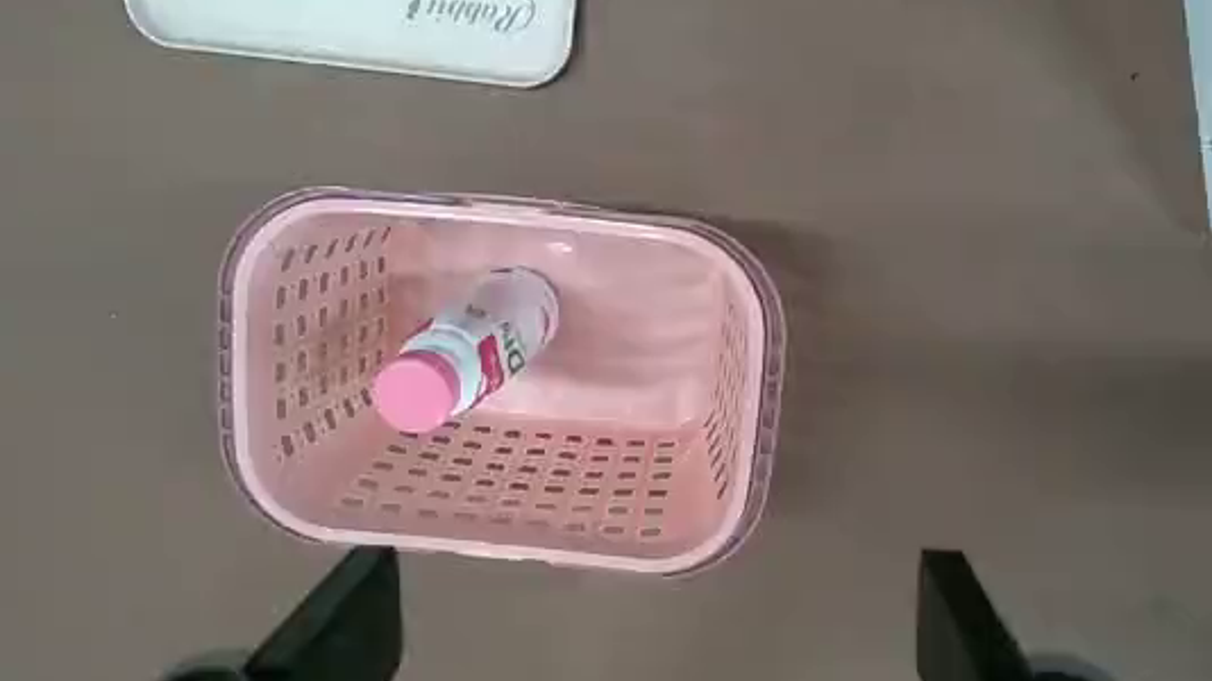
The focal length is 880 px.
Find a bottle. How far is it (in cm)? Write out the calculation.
Position in the image: (477, 343)
Edge pixels: (436, 316), (498, 388)
Apparent size = sqrt((498 - 436)^2 + (388 - 316)^2) = 95 px
True size: about 5.2 cm
Distance = focal length * true size / apparent size = 880 * 5.2 / 95 = 48.2 cm
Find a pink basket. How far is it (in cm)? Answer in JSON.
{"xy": [625, 455], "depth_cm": 60.8}
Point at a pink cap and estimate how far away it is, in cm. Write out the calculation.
Position in the image: (418, 389)
Edge pixels: (388, 422), (449, 361)
Apparent size = sqrt((449 - 388)^2 + (422 - 361)^2) = 86 px
True size: about 4.2 cm
Distance = focal length * true size / apparent size = 880 * 4.2 / 86 = 43.0 cm
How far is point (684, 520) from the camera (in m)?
0.516
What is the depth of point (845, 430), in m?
0.648
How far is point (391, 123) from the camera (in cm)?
61.6
